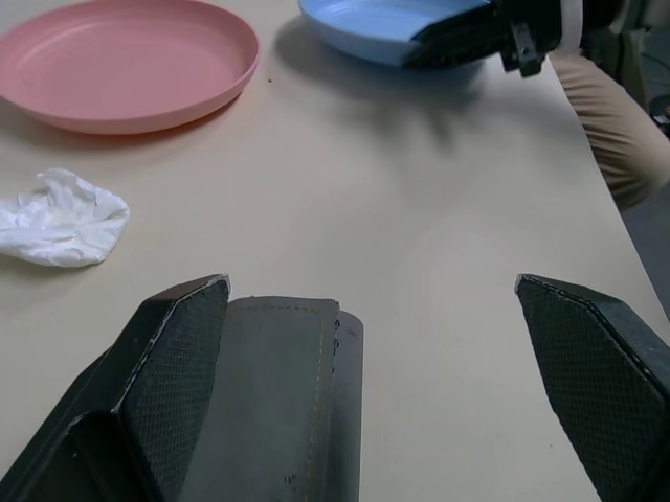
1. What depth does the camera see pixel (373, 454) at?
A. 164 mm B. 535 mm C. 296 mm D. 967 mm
A
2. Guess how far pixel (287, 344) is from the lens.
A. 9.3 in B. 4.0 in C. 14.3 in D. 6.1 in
D
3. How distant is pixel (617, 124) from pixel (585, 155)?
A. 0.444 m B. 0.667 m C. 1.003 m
B
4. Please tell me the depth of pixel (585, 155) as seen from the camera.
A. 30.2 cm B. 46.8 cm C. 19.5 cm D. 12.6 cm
A
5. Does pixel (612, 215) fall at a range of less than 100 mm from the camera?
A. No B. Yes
A
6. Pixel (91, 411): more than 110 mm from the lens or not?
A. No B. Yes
A
